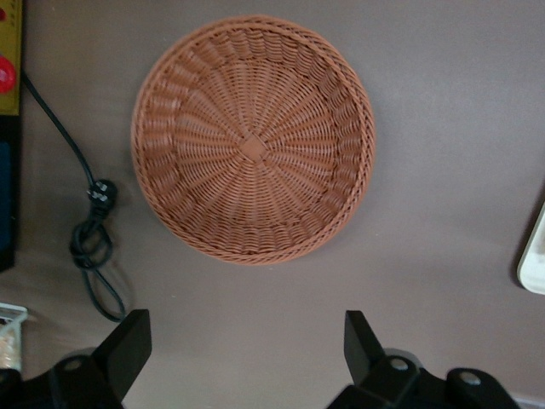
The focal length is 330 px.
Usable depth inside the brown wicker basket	4.6 cm
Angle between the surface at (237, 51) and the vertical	34 deg
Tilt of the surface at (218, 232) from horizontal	58 deg
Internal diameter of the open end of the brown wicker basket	27.3 cm
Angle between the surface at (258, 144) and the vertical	88 deg
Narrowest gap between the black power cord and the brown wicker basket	6.1 cm
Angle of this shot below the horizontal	76 deg
